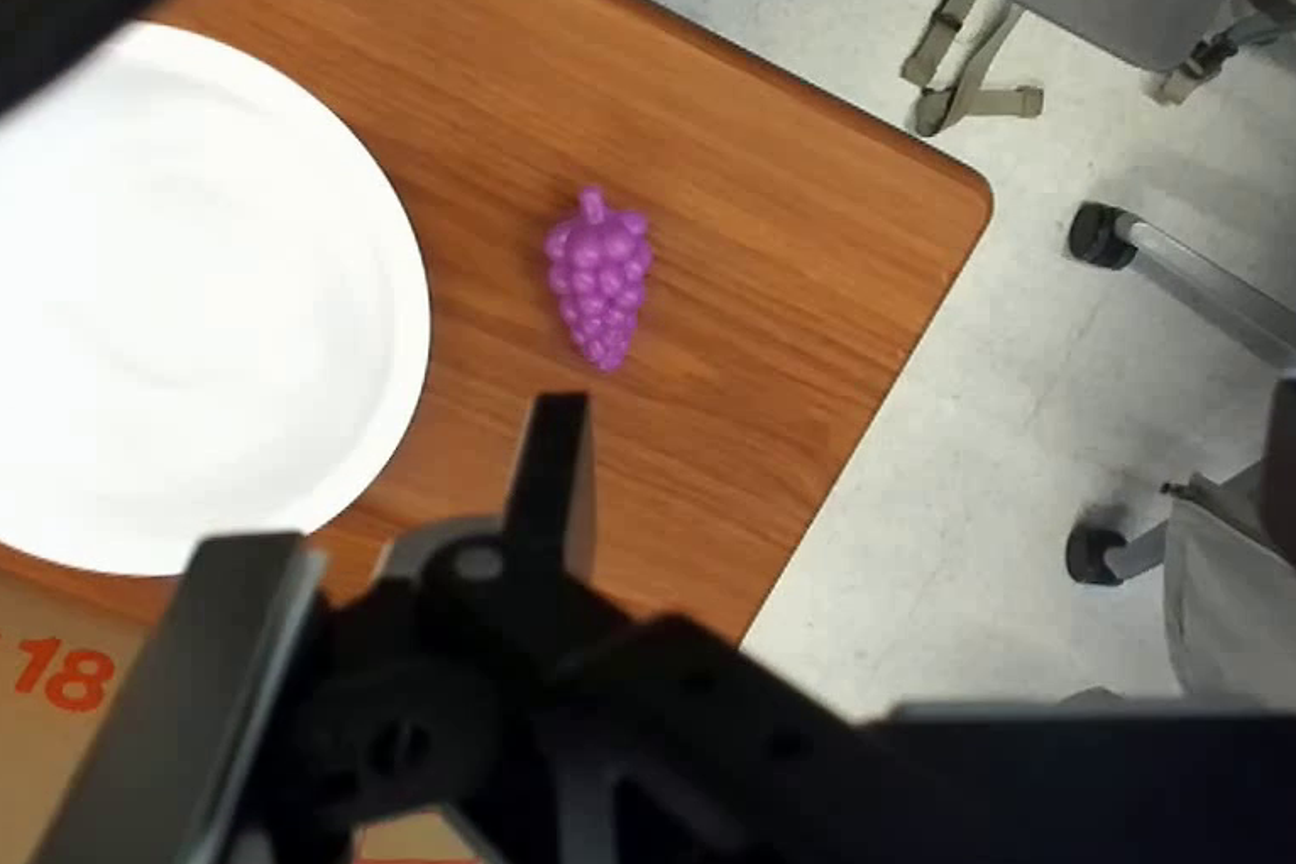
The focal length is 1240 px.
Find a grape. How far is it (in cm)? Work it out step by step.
Location: (599, 278)
Edge pixels: (578, 350), (608, 202)
Size in the image = √((608 − 578)² + (350 − 202)²) = 151 px
Real size ≈ 6.5 cm
Depth = focal length × real size / size in the image = 1240 × 6.5 / 151 = 53.4 cm
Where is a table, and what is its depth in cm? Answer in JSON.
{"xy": [804, 269], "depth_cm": 54.2}
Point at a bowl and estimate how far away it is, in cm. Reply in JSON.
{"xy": [176, 305], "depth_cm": 50.9}
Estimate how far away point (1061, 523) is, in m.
1.56
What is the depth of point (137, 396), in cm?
51.1
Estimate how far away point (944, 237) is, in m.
0.54
